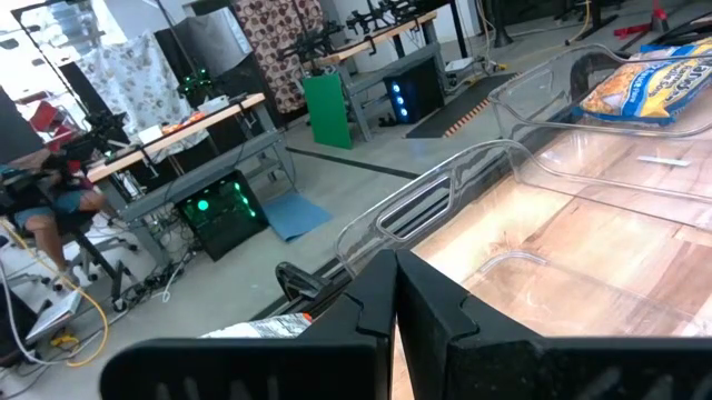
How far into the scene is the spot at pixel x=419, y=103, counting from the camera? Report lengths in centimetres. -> That's 309.4 centimetres.
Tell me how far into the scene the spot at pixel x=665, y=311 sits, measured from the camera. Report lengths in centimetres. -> The camera is 25.6 centimetres from the spot at pixel x=665, y=311.
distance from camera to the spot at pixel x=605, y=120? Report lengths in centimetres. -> Its depth is about 45.9 centimetres.
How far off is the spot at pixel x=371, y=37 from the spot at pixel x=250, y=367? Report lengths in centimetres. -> They're about 243.2 centimetres apart.
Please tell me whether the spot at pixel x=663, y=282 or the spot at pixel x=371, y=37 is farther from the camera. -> The spot at pixel x=371, y=37 sits farther back.
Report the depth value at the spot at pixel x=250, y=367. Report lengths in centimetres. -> 3.5 centimetres from the camera.
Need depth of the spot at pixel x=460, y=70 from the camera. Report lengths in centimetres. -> The depth is 365.2 centimetres.
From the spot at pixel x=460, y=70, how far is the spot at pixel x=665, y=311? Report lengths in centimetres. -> Estimated: 377.0 centimetres.
